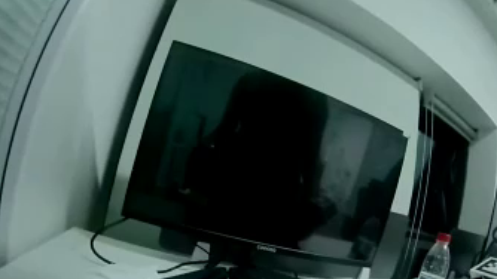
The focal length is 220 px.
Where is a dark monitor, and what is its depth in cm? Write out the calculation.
Position in the image: (247, 158)
Edge pixels: (242, 249), (293, 81)
Apparent size = sqrt((293 - 242)^2 + (249 - 81)^2) = 176 px
Actual size ≈ 37.7 cm
Distance from the camera = focal length * actual size / apparent size = 220 * 37.7 / 176 = 47.1 cm
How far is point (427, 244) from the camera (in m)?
1.107
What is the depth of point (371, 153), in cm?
49.3
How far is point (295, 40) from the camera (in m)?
0.879
